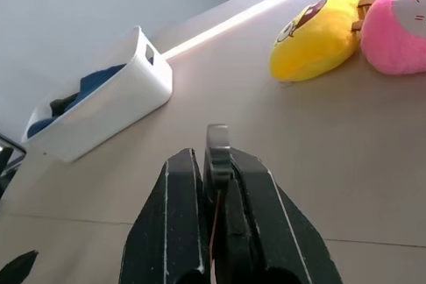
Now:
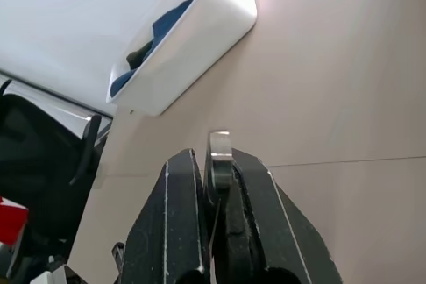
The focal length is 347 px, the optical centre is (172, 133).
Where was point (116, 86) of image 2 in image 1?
[34, 128]
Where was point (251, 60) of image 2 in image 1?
[160, 131]
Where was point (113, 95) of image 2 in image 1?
[29, 137]
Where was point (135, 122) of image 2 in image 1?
[47, 163]
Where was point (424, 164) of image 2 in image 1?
hidden
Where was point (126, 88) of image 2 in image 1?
[44, 133]
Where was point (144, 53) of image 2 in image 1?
[67, 102]
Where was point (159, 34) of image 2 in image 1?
[86, 90]
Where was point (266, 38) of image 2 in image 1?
[175, 114]
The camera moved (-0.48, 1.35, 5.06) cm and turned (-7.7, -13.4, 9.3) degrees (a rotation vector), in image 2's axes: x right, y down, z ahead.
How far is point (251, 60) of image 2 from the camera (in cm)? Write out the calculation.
Same point in image 1: (160, 131)
Lens distortion: small
With the camera's turn undone = (160, 131) rotated by (7.7, 13.4, -9.3) degrees = (238, 79)
Parallax in y = 79 - 60 = 19 px
Pixels from centre = 79 - 133 = -54 px
Depth = (focal length · move down - pixels from centre · move ahead) / parallax = (347 · 1.35 - (-54) · 5.06) / 19 = (468.45 - (-273.24)) / 19 = 741.69 / 19 = 39.0 cm
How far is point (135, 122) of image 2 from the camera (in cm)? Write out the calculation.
Same point in image 1: (47, 163)
Lens distortion: small
With the camera's turn undone = (47, 163) rotated by (7.7, 13.4, -9.3) degrees = (136, 128)
Parallax in y = 128 - 122 = 6 px, too small to triangulate
Estimated depth ≈ 67.7 cm
